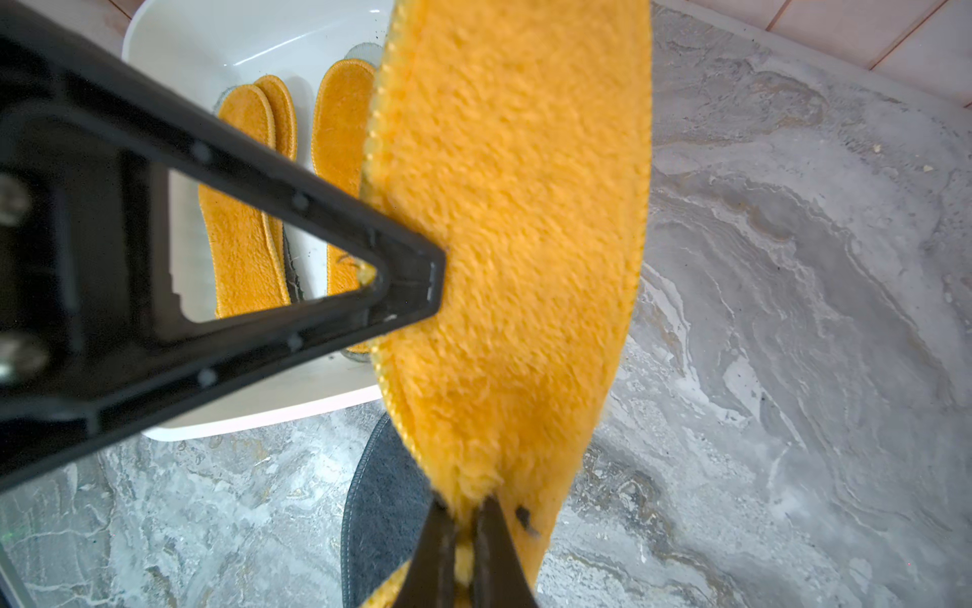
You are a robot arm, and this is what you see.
Check the distance from my fingertips to the yellow insole at (508, 146). Give it in cm. Reply in plain English. About 8.5 cm.
